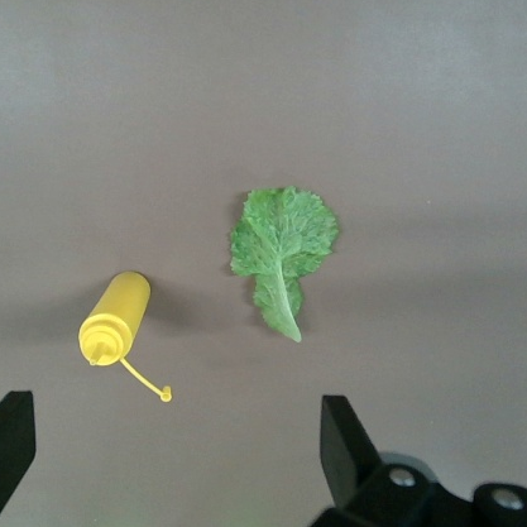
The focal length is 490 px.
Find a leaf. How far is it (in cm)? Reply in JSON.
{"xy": [284, 233], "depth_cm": 53.5}
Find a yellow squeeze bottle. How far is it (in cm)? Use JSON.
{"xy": [108, 330], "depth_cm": 42.1}
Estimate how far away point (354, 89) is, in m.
0.519
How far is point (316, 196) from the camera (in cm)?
54.1
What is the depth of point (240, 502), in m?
0.634
